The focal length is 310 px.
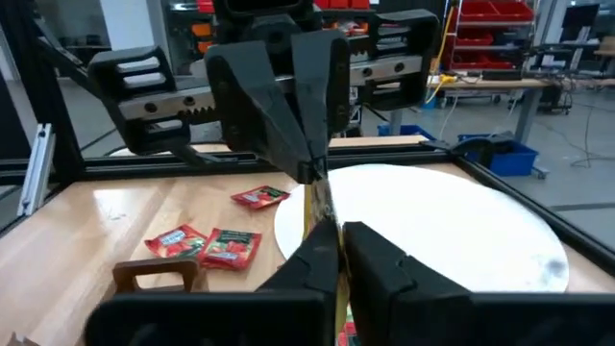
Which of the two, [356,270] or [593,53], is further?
[593,53]

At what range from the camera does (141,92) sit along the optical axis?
0.169 m

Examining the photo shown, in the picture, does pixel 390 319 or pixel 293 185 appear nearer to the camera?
pixel 390 319

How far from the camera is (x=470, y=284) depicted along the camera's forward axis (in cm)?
31.9

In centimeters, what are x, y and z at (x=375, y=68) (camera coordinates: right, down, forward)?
(3.9, -6.2, 18.2)

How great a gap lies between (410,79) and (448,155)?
0.475m

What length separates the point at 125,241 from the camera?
1.290 feet

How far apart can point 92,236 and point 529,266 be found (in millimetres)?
534

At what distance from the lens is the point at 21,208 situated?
453mm

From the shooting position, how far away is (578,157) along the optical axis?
287.9cm

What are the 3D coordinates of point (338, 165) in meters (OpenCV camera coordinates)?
(0.057, -0.017, 0.600)

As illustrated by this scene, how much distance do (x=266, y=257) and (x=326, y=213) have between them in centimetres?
28.0

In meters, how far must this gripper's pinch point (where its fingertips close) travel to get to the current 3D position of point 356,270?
0.028

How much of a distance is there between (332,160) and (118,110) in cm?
45.8

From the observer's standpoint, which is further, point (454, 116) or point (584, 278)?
point (454, 116)

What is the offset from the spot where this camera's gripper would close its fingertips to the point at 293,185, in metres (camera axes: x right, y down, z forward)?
(-0.038, 0.000, 0.429)

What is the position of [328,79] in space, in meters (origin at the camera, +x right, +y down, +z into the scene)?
(0.010, -0.049, 0.159)

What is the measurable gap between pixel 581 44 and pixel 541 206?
15.886 ft

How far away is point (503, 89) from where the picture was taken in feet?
7.359

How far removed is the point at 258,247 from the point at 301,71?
0.917 ft

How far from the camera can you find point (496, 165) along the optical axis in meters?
2.516

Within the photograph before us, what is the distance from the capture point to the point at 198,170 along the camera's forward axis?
22.68 inches

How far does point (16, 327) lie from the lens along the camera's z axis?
0.914 ft

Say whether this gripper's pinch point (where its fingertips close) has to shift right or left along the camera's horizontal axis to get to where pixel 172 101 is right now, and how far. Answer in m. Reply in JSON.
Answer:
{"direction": "left", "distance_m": 0.085}

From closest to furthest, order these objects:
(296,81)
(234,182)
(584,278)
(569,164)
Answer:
(296,81) < (584,278) < (234,182) < (569,164)

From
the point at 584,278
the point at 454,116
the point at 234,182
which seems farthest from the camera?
the point at 454,116

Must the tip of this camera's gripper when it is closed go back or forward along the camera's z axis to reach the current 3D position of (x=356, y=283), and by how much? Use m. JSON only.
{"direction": "back", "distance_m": 0.025}
